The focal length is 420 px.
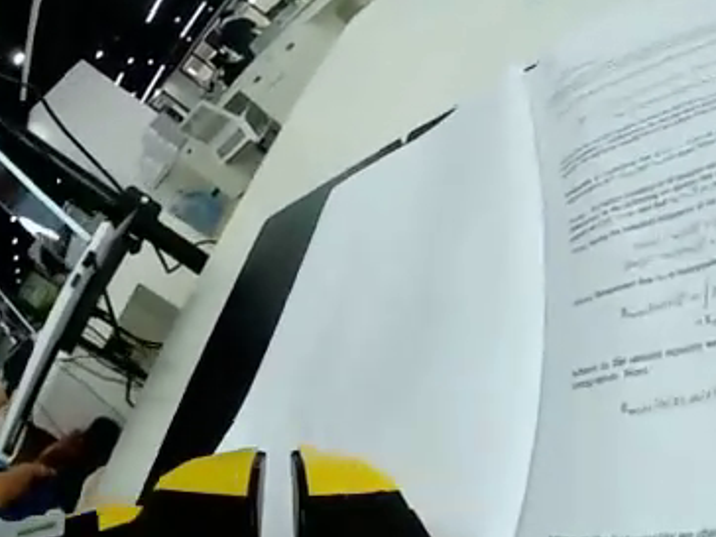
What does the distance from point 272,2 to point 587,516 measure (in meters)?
6.015

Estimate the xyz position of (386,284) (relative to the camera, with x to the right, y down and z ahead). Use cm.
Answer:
(1.4, 0.8, 20.6)

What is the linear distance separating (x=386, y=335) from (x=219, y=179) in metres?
3.383

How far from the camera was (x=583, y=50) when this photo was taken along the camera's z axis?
0.578 ft

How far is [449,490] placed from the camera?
113 millimetres

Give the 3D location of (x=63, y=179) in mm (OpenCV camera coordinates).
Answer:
(-323, -103, 373)

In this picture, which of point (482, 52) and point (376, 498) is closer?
point (376, 498)

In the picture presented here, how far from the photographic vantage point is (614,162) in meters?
0.132

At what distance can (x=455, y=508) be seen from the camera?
107 millimetres

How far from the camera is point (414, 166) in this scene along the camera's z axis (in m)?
0.254

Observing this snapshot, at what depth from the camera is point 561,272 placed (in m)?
0.129

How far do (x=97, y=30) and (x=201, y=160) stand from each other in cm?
250.2

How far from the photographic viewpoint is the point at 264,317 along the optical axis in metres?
0.289

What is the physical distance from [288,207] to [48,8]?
423.1 cm

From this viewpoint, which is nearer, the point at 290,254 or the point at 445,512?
the point at 445,512

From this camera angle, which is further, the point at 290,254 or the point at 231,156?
the point at 231,156

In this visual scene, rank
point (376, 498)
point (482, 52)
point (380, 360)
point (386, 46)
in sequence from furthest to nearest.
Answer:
point (386, 46) > point (482, 52) > point (380, 360) > point (376, 498)

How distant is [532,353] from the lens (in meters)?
0.121

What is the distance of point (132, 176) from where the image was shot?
3662 millimetres

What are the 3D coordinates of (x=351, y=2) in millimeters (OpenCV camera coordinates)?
(44, -1918, 2587)

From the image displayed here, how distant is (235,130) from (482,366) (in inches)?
119.49

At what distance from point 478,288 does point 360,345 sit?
0.213ft

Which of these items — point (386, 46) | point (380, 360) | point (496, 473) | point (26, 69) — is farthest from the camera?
point (26, 69)
